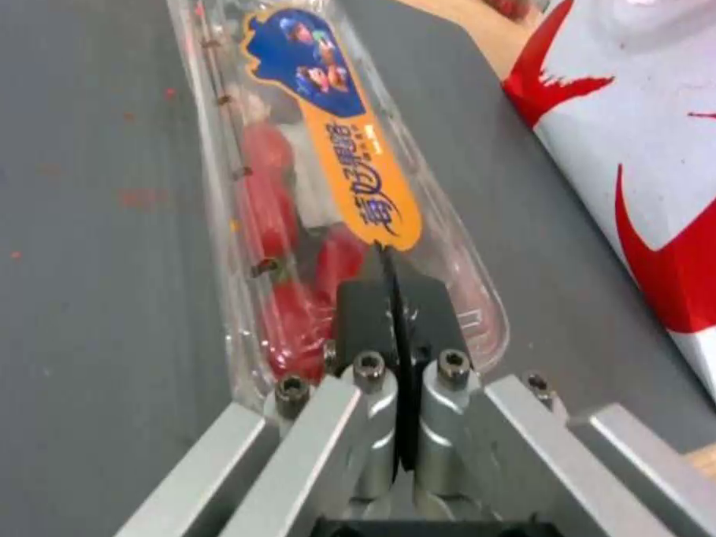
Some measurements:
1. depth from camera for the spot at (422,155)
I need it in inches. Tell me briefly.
Roughly 9.8 inches from the viewpoint.
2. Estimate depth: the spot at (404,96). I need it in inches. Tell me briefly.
11.2 inches or so.
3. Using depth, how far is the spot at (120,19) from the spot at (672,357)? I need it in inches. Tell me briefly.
Straight line: 14.0 inches.
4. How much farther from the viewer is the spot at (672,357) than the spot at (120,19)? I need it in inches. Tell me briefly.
1.4 inches, approximately.
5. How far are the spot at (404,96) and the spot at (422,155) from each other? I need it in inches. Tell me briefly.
~2.1 inches
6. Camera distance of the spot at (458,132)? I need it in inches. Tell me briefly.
About 11.3 inches.
